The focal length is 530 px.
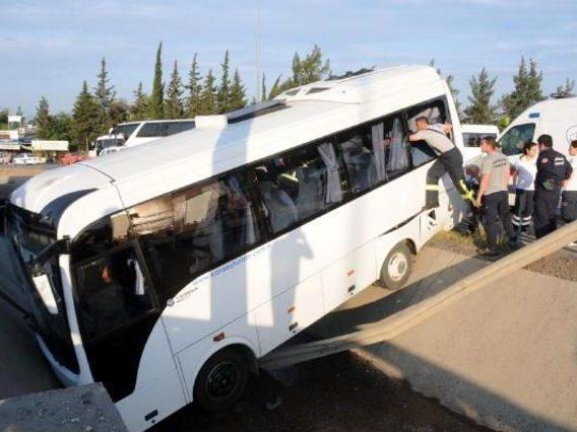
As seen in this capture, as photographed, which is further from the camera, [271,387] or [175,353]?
[271,387]

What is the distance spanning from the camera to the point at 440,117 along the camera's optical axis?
8.47 metres

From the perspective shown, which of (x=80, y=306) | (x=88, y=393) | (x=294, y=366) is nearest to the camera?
(x=88, y=393)

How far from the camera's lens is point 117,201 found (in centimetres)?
508

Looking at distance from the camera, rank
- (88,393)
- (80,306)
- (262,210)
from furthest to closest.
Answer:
1. (262,210)
2. (80,306)
3. (88,393)

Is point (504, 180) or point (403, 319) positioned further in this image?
point (504, 180)

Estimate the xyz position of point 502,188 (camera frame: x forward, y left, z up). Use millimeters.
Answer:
(8010, -3269, 427)

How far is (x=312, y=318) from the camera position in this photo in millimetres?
6690

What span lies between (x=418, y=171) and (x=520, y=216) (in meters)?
2.76

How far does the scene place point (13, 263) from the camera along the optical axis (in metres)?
5.85

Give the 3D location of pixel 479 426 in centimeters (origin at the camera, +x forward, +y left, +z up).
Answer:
(548, -200, -220)

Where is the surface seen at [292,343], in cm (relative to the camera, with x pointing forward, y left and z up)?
(791, -5, -191)

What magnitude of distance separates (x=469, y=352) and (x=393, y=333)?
0.94 m

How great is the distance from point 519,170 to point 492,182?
208cm

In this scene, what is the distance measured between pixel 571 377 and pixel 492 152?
3693mm

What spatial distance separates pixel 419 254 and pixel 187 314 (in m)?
4.63

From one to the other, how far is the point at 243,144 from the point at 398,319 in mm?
2805

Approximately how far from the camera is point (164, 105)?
50168 millimetres

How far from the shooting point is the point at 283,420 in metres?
6.05

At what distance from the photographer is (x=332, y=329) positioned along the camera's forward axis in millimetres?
8050

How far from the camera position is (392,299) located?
796 cm

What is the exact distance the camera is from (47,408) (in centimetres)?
250
